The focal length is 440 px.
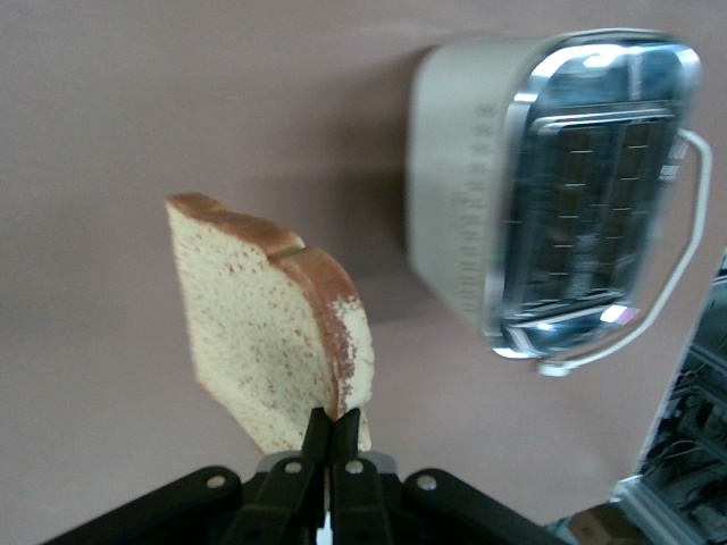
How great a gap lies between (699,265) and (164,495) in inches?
31.93

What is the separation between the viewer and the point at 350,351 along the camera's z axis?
0.148m

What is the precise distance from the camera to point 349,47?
38.8 cm

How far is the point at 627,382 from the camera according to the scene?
757 mm

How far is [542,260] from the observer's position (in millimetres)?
338

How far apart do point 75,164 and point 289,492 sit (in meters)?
0.366

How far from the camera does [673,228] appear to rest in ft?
2.054

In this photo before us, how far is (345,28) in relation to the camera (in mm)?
382

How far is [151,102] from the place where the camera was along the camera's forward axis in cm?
35.8

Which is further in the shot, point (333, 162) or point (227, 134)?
point (333, 162)

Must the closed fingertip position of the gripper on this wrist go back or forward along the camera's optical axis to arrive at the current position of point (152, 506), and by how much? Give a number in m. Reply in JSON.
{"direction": "back", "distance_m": 0.064}

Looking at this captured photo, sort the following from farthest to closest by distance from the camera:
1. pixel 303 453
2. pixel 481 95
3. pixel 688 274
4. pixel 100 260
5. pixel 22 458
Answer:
pixel 688 274 > pixel 22 458 > pixel 100 260 > pixel 481 95 > pixel 303 453

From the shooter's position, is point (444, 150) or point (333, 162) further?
point (333, 162)

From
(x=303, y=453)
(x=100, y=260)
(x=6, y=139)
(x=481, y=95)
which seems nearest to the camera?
(x=303, y=453)

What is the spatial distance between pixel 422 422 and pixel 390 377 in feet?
0.361

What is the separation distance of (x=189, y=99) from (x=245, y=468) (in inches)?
17.34

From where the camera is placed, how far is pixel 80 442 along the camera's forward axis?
0.467 meters

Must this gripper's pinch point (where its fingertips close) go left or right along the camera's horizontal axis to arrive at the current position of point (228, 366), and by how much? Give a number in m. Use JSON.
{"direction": "left", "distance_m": 0.053}

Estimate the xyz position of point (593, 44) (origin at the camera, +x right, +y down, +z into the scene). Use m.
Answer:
(0.140, -0.142, 0.269)

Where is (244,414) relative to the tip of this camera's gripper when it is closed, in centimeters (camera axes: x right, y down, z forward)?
(-4.6, 0.6, 4.1)

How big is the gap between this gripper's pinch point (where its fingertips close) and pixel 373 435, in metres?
0.477

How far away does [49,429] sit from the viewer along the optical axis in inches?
17.73

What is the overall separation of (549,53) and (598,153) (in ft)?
0.276

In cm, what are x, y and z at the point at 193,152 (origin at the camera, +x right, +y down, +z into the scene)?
(-15.2, -10.7, 38.5)

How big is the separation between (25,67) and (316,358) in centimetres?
34.5

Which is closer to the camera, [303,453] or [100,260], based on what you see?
[303,453]

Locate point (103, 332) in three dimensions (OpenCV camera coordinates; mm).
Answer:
(-256, 56, 426)
